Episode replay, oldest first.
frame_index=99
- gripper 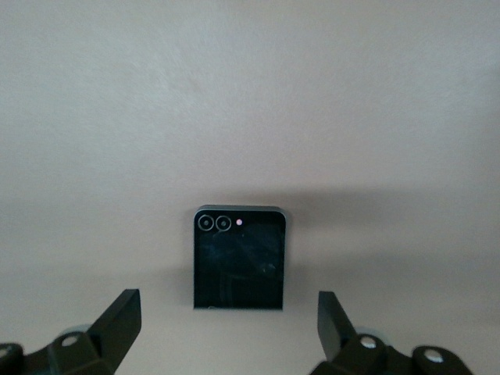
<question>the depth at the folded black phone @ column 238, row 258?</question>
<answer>24.3cm</answer>
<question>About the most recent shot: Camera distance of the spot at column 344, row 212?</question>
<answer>25.0cm</answer>
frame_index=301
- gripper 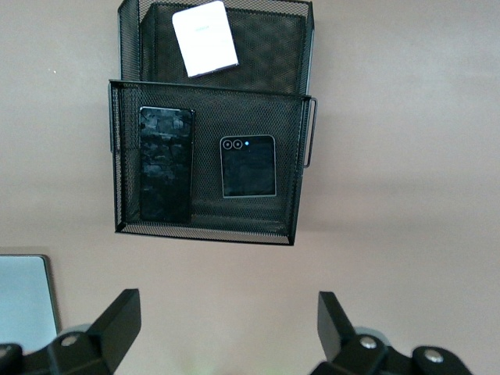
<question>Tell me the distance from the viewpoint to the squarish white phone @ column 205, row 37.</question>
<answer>44.8cm</answer>
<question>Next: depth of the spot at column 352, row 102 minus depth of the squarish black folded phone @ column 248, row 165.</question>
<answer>11.5cm</answer>
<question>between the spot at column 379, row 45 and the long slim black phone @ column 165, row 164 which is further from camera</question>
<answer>The spot at column 379, row 45</answer>
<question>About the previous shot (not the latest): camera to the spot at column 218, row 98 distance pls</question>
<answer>23.6cm</answer>
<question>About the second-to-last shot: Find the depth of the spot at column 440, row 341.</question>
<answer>26.6cm</answer>
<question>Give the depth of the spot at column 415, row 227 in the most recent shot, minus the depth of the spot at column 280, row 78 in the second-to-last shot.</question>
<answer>33.0cm</answer>
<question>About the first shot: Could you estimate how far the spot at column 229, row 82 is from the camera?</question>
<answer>23.5cm</answer>
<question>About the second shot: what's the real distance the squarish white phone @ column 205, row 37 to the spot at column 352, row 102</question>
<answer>26.1cm</answer>
